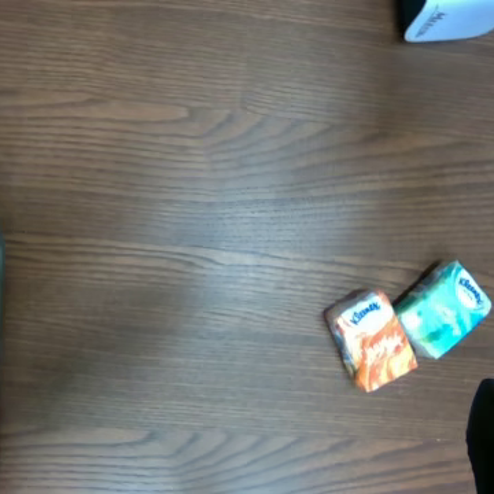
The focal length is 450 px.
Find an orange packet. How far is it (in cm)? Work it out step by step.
Pixel: (369, 335)
Endpoints: (348, 296), (390, 380)
Apparent span = sqrt((390 - 348)^2 + (380 - 296)^2) = 94 px
Real span ≈ 7.8 cm
Distance = focal length * real span / apparent span = 450 * 7.8 / 94 = 37.3 cm
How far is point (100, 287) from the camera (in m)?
0.386
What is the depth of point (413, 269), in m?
0.411
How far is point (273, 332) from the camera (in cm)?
39.9
